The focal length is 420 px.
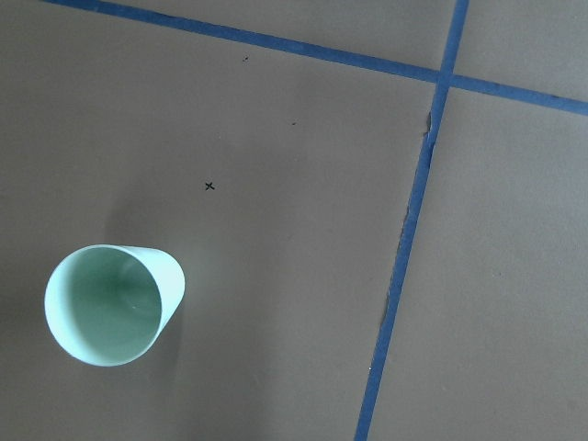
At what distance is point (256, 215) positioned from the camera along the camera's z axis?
0.342 m

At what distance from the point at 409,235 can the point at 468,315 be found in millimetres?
80

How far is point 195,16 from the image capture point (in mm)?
339

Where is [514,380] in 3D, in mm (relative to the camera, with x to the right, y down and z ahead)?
(176, 130, 341)

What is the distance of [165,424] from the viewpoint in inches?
13.77

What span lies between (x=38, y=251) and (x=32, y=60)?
0.510 ft

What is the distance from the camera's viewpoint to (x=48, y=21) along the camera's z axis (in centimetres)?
34.2

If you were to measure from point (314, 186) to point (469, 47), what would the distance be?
163mm

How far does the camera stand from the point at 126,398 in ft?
1.148

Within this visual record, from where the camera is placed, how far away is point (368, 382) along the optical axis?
0.344 metres

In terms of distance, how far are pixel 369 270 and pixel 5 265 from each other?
0.299 meters

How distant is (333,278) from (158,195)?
156mm

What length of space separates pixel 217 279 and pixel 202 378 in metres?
0.083

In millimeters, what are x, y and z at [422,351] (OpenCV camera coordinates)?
(102, 107, 342)

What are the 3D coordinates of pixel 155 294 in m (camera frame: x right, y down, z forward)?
(-0.112, 0.061, 0.342)

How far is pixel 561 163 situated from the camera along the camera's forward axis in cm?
33.4

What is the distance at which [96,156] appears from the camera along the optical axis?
13.56 inches

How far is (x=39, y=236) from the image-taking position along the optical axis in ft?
1.141
